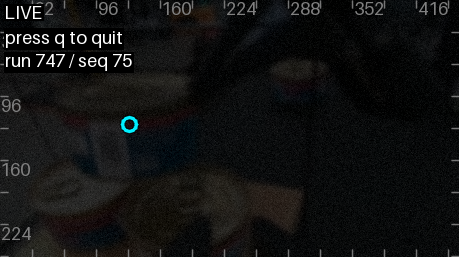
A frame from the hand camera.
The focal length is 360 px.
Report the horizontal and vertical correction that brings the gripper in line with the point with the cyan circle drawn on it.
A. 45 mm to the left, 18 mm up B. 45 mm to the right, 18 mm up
A. 45 mm to the left, 18 mm up
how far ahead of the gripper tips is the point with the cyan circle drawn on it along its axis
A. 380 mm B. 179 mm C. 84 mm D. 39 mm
C. 84 mm
